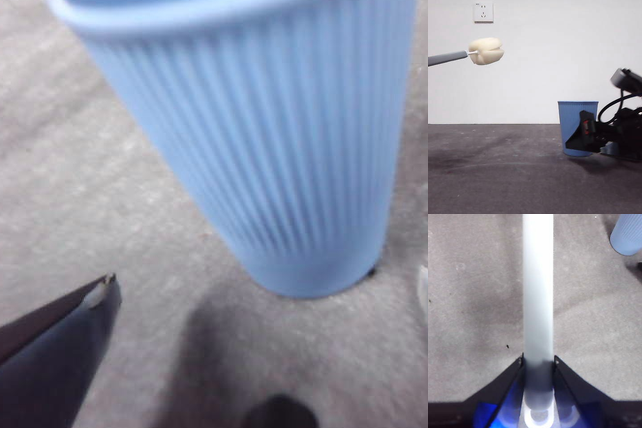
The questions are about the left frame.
Q: Is the separation between the cup at (258, 134) and the tool tip below 4.3 cm? True or false?
A: False
